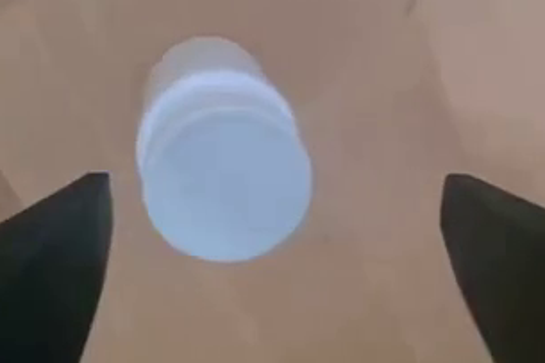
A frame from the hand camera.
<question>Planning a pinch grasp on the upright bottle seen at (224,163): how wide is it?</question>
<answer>about 3.5 cm</answer>
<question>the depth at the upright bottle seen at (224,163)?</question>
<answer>about 12.0 cm</answer>
